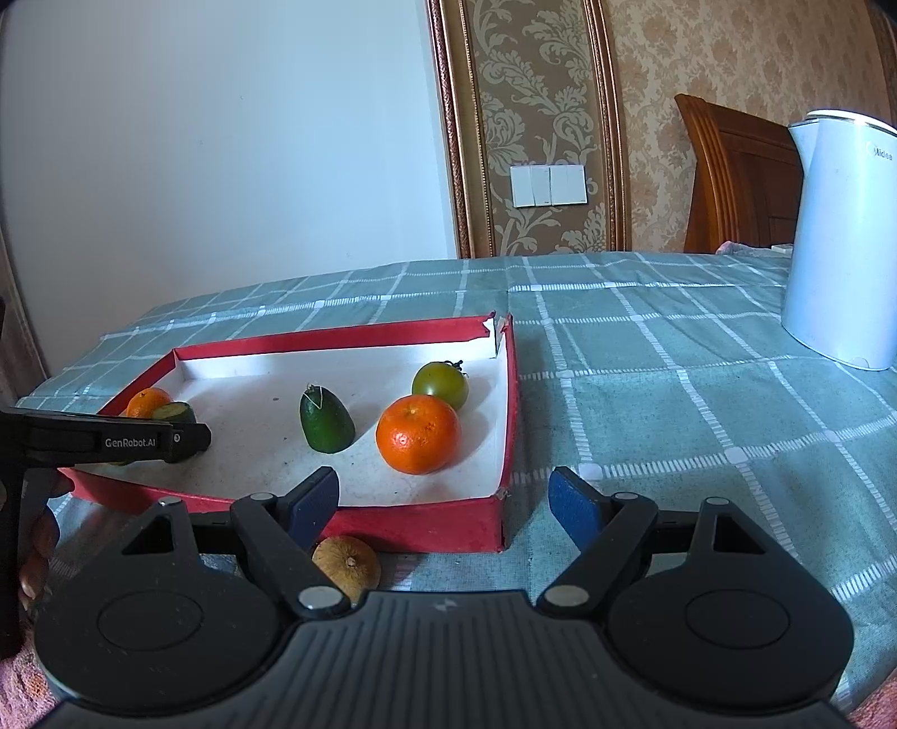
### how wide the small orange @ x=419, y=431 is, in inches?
approximately 1.7 inches

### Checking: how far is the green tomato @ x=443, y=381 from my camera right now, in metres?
approximately 0.248 metres

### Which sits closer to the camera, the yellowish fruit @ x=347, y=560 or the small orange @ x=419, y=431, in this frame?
the yellowish fruit

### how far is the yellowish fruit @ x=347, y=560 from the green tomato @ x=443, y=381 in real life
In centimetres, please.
approximately 12.7 centimetres

